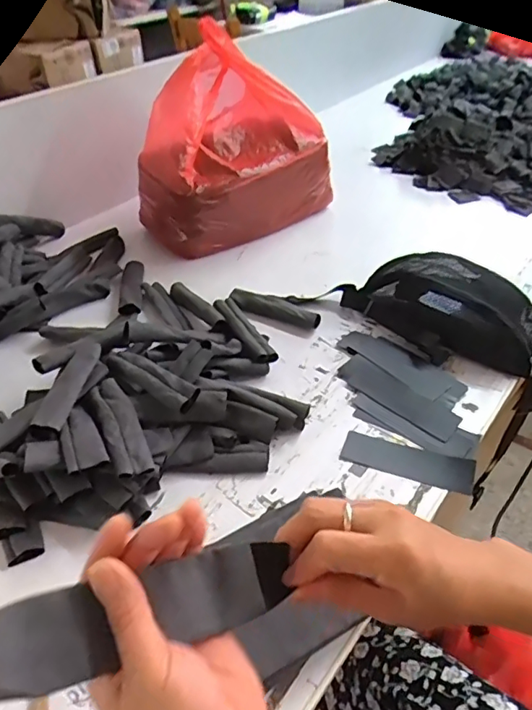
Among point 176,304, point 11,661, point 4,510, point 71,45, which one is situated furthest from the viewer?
point 71,45

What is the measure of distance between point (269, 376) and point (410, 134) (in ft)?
2.720

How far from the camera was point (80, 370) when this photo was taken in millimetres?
637

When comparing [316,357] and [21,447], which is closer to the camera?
[21,447]

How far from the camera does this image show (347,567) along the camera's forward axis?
28.9 cm

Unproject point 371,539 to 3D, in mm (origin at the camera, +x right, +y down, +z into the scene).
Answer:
(59, 104, 292)

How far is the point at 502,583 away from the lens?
31.0 centimetres

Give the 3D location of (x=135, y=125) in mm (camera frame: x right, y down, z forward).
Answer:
(-235, -414, 936)

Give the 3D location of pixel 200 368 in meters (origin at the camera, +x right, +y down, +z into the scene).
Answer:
(-0.081, 0.017, 0.647)

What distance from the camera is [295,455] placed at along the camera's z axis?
620 millimetres

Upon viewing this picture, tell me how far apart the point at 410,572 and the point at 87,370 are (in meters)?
0.471

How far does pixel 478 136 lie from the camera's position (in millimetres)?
1118

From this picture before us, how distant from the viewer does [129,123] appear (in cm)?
93.5

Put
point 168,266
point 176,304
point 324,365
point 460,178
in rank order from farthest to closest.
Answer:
1. point 460,178
2. point 168,266
3. point 176,304
4. point 324,365

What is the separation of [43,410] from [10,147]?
62.6 cm

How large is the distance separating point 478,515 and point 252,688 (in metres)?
1.384

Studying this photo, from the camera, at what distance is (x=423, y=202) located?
1184 mm

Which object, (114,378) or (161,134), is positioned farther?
(161,134)

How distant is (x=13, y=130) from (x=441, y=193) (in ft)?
2.871

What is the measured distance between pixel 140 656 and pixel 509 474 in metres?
1.500

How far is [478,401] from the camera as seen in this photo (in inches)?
27.12

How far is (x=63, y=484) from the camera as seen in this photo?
0.532 metres

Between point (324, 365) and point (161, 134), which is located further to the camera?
point (161, 134)
